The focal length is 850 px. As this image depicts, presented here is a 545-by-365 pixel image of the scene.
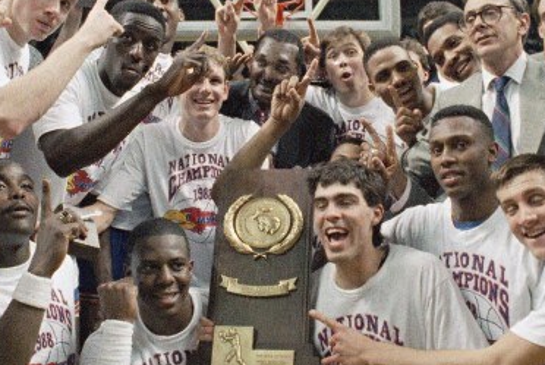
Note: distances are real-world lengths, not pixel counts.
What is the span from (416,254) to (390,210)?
756 mm

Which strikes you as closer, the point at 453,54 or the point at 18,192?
the point at 18,192

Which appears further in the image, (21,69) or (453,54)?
(453,54)

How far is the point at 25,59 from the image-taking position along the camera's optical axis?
368cm

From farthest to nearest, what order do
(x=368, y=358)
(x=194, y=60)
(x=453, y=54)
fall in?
(x=453, y=54)
(x=194, y=60)
(x=368, y=358)

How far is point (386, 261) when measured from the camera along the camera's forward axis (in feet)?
11.1

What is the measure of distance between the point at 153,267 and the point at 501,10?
1981 millimetres

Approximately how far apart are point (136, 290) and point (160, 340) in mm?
222

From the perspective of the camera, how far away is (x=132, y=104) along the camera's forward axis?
341 cm

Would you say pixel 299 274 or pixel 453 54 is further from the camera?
pixel 453 54

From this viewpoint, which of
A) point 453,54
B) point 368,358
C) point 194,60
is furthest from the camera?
point 453,54

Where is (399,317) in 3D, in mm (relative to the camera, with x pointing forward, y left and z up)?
(3249, -481, -511)

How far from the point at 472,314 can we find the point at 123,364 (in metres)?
1.35

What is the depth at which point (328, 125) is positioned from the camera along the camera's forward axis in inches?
179

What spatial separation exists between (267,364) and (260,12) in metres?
2.59

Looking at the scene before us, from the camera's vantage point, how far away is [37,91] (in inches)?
122

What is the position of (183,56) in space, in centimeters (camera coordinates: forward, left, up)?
(358, 37, 53)

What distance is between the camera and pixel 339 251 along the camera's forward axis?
334cm

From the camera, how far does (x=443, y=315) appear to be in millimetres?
3210

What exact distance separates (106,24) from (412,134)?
160cm

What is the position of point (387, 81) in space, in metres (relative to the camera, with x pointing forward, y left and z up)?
(4.28, -0.58, 0.51)

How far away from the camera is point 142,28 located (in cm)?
410

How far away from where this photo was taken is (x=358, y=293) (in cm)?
333
